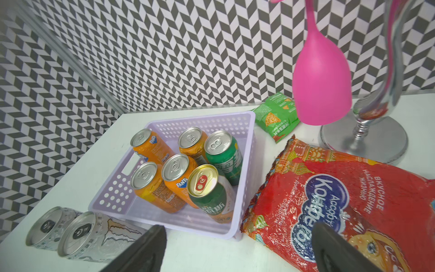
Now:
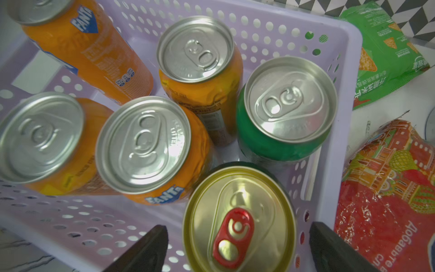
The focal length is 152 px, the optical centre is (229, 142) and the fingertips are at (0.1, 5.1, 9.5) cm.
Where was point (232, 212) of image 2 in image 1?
[200, 176]
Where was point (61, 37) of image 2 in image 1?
[145, 147]
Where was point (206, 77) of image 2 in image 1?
[193, 144]
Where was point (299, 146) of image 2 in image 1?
[223, 154]
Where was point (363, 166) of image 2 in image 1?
[278, 164]
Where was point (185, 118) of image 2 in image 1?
[187, 157]
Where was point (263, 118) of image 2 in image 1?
[211, 150]
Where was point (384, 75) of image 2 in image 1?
[286, 121]
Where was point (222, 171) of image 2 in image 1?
[197, 167]
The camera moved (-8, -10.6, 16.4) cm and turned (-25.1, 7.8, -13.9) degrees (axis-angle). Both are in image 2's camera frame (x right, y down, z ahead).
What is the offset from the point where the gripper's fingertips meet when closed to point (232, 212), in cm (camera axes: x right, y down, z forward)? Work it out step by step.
Same point in image 1: (200, 176)
Lens distortion: small
With the camera's turn undone = (200, 176) rotated by (25.1, -7.8, 13.9) degrees = (178, 98)
Parallax in y = 98 - 212 = -114 px
Pixels from centre = 98 - 142 = -44 px
Depth = (focal length * move down - pixels from centre * move ahead) / parallax = (152 * (-10.6) - (-44) * 16.4) / (-114) = (-1611.2 - (-721.6)) / (-114) = -889.6 / (-114) = 7.8 cm
Right of the camera ≈ 0.1 cm
Down from the camera ≈ 3.3 cm
Offset = (right, down, depth) - fingertips = (0.1, 3.3, 7.8) - (0.1, 5.1, 9.5) = (0.0, -1.8, -1.7) cm
Is that point where the fingertips would close? no
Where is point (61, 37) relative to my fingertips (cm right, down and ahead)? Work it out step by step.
Same point in image 1: (145, 147)
Lens distortion: small
With the camera's turn undone = (145, 147) rotated by (25.1, -7.8, 13.9) degrees = (113, 45)
Parallax in x = 113 - 61 = 52 px
Pixels from centre = 113 - 229 = -116 px
Depth = (focal length * move right - pixels from centre * move ahead) / parallax = (152 * (-8) - (-116) * 16.4) / 52 = (-1216 - (-1902.4)) / 52 = 686.4 / 52 = 13.2 cm
Right of the camera ≈ -14.6 cm
Down from the camera ≈ -8.5 cm
Offset = (right, down, depth) - fingertips = (-14.6, -8.5, 13.2) - (0.1, 5.1, 9.5) = (-14.7, -13.6, 3.7) cm
Is that point where the fingertips would close? no
